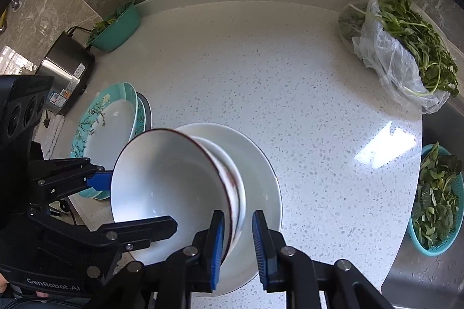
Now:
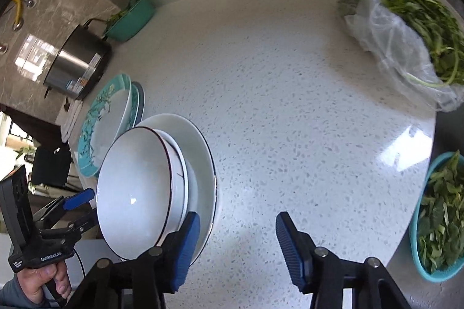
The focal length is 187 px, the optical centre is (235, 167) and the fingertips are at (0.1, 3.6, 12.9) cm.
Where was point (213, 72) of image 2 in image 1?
[227, 83]
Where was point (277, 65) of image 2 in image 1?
[292, 78]
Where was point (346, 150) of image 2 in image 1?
[361, 152]
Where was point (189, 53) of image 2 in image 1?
[194, 63]
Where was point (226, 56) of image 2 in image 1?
[238, 68]
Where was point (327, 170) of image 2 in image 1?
[349, 169]
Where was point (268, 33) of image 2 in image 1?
[277, 47]
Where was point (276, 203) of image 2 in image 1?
[311, 202]
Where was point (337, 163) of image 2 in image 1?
[355, 163]
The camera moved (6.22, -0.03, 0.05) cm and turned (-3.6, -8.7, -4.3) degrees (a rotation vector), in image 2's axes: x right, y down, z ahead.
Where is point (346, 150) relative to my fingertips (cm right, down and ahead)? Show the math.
Match in image 1: (361, 152)
Lens distortion: too large to triangulate
Depth by eye ≈ 14.3 cm
Right of the camera ≈ 9.7 cm
Down from the camera ≈ -1.5 cm
From the fingertips = (right, down, depth) - fingertips = (9.7, -1.5, 14.3) - (0.1, 3.6, 12.9) = (9.6, -5.1, 1.4) cm
Would closing now pinch that exact spot? no
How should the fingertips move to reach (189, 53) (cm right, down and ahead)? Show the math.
Match in image 1: (194, 63)
Lens distortion: too large to triangulate
Depth by eye ≈ 25.5 cm
Right of the camera ≈ -7.6 cm
Down from the camera ≈ -18.6 cm
From the fingertips = (right, down, depth) - fingertips = (-7.6, -18.6, 25.5) - (0.1, 3.6, 12.9) = (-7.7, -22.2, 12.6) cm
Would closing now pinch that exact spot? no
